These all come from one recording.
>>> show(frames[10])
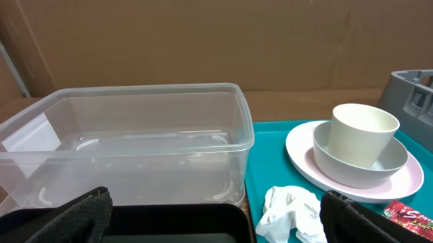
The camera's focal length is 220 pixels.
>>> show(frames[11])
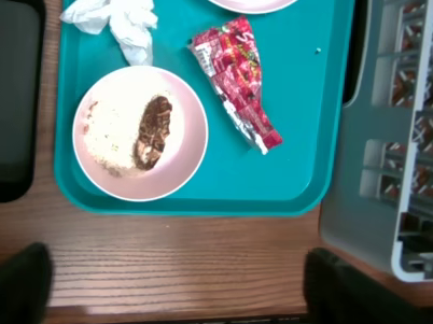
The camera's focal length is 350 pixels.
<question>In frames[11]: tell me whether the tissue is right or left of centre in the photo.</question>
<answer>left</answer>
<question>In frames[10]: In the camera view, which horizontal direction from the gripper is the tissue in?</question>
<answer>right</answer>
